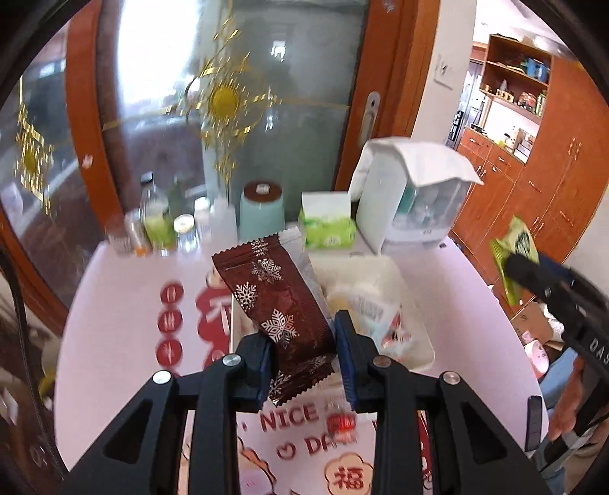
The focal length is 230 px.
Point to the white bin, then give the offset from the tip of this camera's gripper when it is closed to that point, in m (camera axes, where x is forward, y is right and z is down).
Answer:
[423,354], offset (0.207, 0.206, 0.130)

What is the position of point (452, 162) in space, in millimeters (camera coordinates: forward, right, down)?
(426, 345, -221)

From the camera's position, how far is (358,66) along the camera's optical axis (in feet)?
1.305

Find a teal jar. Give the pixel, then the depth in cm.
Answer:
(263, 213), 49.7 cm

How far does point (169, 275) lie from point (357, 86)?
61.8 centimetres

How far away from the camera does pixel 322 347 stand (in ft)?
0.341

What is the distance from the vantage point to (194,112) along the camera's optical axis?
0.393 meters

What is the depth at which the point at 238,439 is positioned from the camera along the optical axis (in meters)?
0.270

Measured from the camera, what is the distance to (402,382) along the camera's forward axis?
0.065 meters

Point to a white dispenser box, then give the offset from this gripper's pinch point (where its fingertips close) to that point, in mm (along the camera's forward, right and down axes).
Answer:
[415, 198], offset (352, 260, -171)

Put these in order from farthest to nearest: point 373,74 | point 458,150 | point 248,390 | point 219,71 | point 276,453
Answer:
1. point 458,150
2. point 373,74
3. point 219,71
4. point 276,453
5. point 248,390

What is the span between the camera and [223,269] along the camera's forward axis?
4.00 inches

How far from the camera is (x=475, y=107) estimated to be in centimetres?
160.6

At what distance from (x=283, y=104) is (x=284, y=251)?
1.559ft

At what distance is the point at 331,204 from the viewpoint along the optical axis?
1.863 feet

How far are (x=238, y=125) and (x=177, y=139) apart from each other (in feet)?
0.474

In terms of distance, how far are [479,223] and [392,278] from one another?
5.980 ft

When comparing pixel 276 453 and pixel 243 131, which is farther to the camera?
pixel 243 131

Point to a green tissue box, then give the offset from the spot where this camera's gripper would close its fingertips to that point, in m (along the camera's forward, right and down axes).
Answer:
[327, 225], offset (0.424, 0.061, -0.113)

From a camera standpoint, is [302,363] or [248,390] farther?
[302,363]

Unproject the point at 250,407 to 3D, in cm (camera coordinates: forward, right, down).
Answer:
(6.6, -1.8, 5.1)
